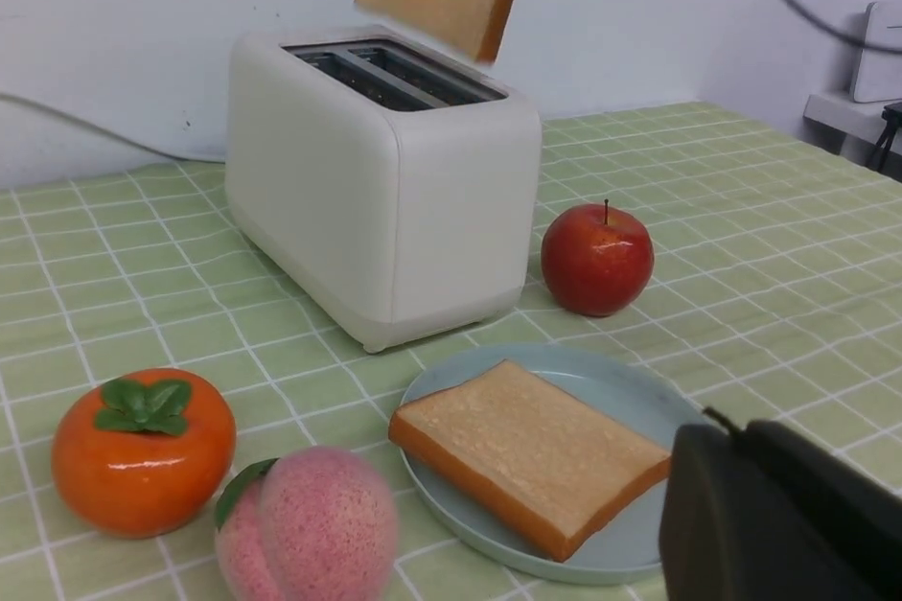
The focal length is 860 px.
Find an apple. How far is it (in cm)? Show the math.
Pixel: (599, 257)
Edge pixels: (547, 228), (642, 291)
Span in pixels = √((642 - 547)² + (291 - 228)²) = 114 px
Real span ≈ 8.0 cm
Depth = focal length × real span / span in pixels = 860 × 8.0 / 114 = 60.4 cm
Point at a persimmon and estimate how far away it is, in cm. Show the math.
Pixel: (143, 444)
Edge pixels: (82, 519), (204, 380)
Span in pixels = √((204 - 82)² + (519 - 380)²) = 185 px
Real span ≈ 8.5 cm
Depth = focal length × real span / span in pixels = 860 × 8.5 / 185 = 39.5 cm
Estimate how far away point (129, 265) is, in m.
0.64
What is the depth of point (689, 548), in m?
0.10
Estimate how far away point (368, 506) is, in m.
0.36
